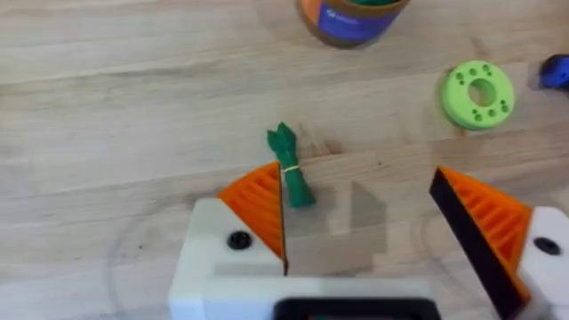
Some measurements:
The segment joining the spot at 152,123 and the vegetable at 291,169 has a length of eighteen centimetres.
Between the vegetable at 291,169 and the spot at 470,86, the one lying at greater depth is the spot at 470,86.
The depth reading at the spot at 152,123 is thirty-nine centimetres.
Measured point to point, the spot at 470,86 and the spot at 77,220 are fifty-one centimetres apart.
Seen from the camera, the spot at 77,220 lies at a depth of thirty-six centimetres.
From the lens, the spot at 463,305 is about thirty-eight centimetres away.
